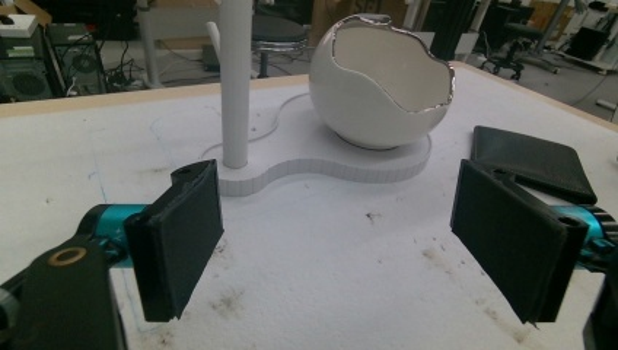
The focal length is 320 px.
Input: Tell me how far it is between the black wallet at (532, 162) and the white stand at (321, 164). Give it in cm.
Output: Looks like 23.0 cm.
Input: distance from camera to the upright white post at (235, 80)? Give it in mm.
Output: Estimated at 215 mm.
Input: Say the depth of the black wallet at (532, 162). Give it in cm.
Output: Its depth is about 33.2 cm.
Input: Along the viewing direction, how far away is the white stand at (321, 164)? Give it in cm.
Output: The camera is 28.4 cm from the white stand at (321, 164).
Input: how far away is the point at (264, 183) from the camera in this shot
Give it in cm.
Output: 26.1 cm, roughly.
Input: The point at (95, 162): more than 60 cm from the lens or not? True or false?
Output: False
